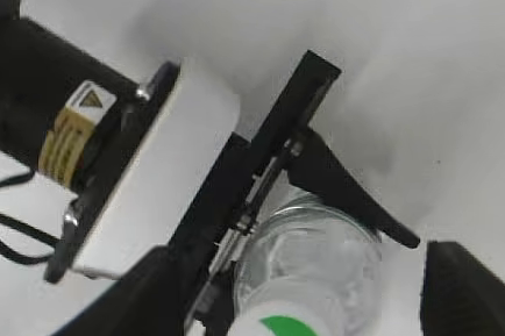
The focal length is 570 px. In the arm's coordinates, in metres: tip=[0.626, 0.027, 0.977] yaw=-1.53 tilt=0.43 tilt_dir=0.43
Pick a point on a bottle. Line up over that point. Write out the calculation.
Bottle: pixel (308, 267)
Going straight down, the gripper lands at: (341, 227)
Error right in the picture ≈ -0.011 m
Error up in the picture ≈ -0.013 m
Picture right, in the arm's axes = (cos(yaw), sin(yaw)) = (cos(-1.53), sin(-1.53)) = (0.041, -0.999)
Picture up, in the arm's axes = (-sin(yaw), cos(yaw)) = (0.999, 0.041)
Move = error right · picture right + error up · picture up = -0.011 · (0.041, -0.999) + (-0.013) · (0.999, 0.041) = (-0.013, 0.010) m
New position = tip + move = (0.626, 0.027) + (-0.013, 0.010) = (0.613, 0.037) m
Length of the move = √((-0.013)² + 0.010²) = 0.016 m
Lined up before the move (within 0.02 m)? 0.016 < 0.02, so yes
